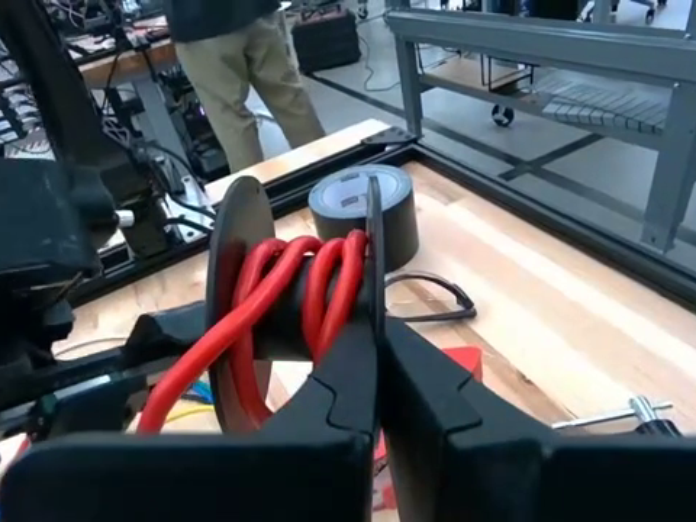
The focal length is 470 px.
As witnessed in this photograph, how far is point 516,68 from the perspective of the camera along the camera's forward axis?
1.72m

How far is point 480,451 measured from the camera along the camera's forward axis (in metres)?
0.05

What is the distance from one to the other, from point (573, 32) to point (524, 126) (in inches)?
46.03

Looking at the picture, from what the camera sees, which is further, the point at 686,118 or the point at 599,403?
the point at 686,118

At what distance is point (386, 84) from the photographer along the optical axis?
10.846 ft

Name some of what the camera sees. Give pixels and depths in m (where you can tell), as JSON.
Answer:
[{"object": "table", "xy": [506, 297], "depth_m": 0.417}, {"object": "small black spool", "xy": [231, 276]}, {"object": "metal clamp", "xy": [611, 419], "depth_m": 0.310}]

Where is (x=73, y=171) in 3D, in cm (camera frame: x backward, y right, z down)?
(-13.3, -8.0, -2.6)

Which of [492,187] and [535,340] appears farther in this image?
[492,187]

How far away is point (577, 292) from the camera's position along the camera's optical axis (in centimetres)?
40.6

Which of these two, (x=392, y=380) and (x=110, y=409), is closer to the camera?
(x=392, y=380)

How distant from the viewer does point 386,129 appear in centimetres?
69.6

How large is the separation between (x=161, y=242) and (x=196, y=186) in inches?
5.32

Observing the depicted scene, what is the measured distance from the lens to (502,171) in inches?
80.22

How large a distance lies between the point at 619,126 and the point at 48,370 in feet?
4.73

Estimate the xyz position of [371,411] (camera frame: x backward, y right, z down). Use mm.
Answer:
(-64, 3, 20)

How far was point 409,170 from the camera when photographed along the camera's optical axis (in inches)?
25.06

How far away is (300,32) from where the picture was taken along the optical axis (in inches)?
142.25
